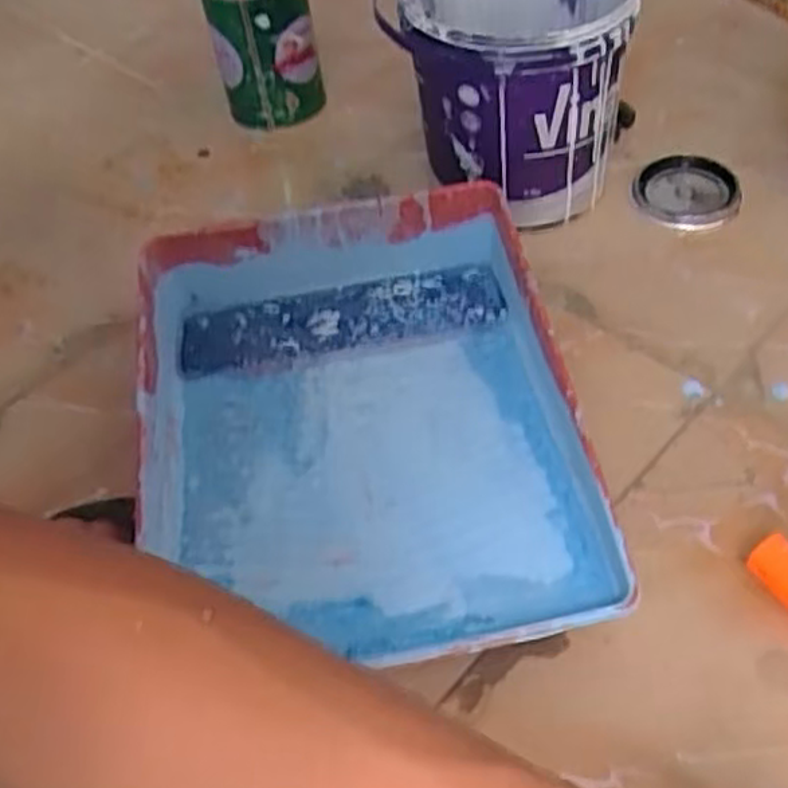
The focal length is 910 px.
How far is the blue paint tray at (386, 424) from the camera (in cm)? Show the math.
Opposite edges: (137, 541), (625, 541)
Real size ≈ 33.5 cm
Size in pixels = 625 - 137 = 488 px
Depth = focal length * real size / size in pixels = 910 * 33.5 / 488 = 62.5 cm
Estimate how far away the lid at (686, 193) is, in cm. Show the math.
Opposite edges: (631, 193), (741, 193)
Real size ≈ 10.2 cm
Size in pixels = 741 - 631 = 110 px
Depth = focal length * real size / size in pixels = 910 * 10.2 / 110 = 84.4 cm
